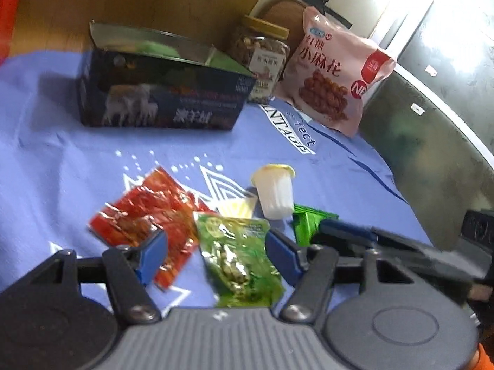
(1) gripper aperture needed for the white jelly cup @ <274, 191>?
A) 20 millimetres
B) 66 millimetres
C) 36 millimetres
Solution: C)
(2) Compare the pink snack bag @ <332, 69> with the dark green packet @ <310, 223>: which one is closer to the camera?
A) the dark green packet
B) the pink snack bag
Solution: A)
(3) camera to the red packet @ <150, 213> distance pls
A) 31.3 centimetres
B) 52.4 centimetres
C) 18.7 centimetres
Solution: C)
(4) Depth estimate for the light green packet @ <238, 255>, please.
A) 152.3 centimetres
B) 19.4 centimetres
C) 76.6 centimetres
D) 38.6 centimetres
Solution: B)
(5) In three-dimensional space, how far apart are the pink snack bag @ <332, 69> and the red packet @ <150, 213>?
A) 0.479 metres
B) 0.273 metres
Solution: A)
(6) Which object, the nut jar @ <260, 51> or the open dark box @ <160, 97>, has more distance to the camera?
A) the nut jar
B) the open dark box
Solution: A)
